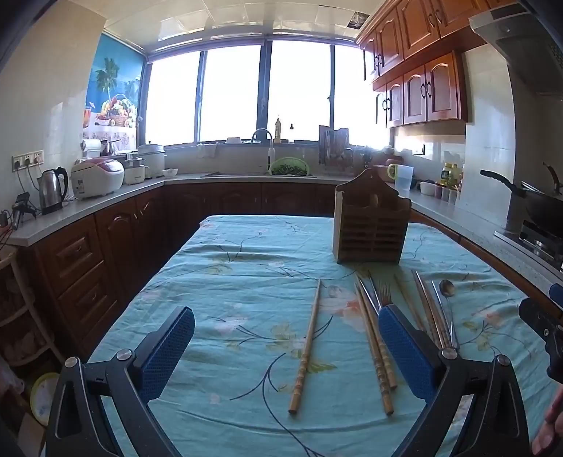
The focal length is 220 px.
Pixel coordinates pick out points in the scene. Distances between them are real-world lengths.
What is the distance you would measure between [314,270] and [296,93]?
6.660 ft

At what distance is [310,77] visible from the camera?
1.855 metres

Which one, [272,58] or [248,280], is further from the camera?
[272,58]

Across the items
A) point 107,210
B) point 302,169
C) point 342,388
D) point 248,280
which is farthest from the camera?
point 302,169

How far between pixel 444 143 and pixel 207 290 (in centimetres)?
186.8

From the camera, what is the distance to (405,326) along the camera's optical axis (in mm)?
76

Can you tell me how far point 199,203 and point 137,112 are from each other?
4.912 feet

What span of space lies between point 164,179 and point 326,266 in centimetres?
158.2

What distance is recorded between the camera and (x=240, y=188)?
4.886 feet

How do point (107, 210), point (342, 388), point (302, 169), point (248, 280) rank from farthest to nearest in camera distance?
point (302, 169), point (107, 210), point (248, 280), point (342, 388)

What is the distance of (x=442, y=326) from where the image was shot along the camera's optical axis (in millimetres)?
256

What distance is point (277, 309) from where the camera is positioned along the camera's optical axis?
0.314 metres

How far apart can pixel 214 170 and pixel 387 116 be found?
1.654 meters

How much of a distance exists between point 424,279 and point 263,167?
5.848 ft

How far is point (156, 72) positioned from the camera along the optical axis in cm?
178.0

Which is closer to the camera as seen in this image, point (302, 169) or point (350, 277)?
point (350, 277)

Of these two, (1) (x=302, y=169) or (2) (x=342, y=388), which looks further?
(1) (x=302, y=169)

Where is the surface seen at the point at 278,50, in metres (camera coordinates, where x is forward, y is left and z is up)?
(1.719, 0.042, 1.758)

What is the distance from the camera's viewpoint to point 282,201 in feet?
4.999

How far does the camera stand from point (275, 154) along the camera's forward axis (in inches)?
76.63

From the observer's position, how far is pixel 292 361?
220mm

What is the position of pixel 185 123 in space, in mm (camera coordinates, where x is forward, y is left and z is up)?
(1981, 971, 1075)

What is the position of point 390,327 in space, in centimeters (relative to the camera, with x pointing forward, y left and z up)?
(8.8, -5.0, -4.4)
